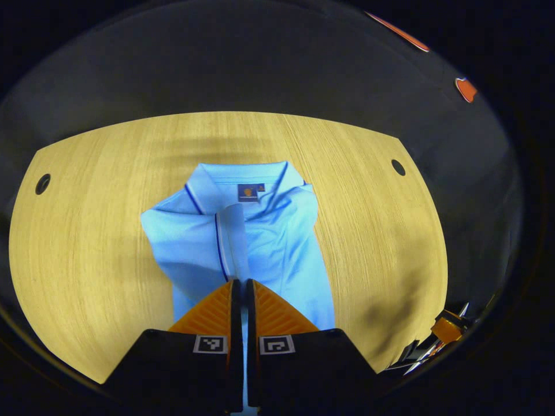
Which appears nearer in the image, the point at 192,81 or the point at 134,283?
the point at 134,283

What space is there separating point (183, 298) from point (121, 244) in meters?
0.12

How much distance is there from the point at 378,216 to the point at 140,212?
0.41 metres

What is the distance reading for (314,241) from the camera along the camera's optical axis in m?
0.26

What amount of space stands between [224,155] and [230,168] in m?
0.04

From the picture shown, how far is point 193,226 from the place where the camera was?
20.9 cm

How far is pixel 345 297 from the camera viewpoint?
9.48 inches

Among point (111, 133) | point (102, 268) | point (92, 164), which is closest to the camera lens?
point (102, 268)

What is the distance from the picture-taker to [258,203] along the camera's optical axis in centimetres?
26.5

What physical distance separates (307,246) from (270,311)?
163 millimetres

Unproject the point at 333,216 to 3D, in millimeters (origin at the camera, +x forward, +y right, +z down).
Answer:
(295, 92, 16)

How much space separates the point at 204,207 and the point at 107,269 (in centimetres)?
18.5

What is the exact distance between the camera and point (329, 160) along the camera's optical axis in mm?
354

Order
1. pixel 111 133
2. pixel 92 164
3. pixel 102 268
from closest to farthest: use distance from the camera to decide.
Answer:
pixel 102 268 < pixel 92 164 < pixel 111 133

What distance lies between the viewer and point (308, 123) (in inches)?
15.75

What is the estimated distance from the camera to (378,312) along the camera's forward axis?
0.24 m

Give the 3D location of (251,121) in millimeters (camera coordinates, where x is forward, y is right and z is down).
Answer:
(356, -48, -213)

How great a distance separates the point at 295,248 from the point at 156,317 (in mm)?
219

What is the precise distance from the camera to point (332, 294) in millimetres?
238

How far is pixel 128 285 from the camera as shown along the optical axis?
0.17m

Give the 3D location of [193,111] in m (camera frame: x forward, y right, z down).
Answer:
(0.323, -0.172, -0.243)

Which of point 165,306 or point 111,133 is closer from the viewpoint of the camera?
point 165,306

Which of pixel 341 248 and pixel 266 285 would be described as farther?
pixel 341 248
